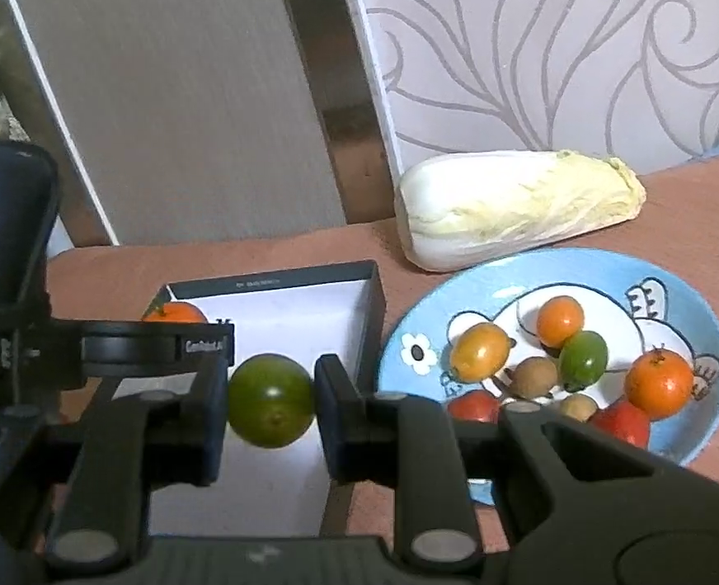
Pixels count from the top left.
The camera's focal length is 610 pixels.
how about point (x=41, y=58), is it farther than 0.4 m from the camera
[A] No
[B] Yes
B
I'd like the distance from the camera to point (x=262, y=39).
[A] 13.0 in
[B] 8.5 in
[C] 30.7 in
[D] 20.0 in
D
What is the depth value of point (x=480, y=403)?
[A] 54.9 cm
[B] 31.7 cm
B
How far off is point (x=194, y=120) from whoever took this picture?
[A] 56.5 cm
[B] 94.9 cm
A
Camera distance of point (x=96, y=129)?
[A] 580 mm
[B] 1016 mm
A
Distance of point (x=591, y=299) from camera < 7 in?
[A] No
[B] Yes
A
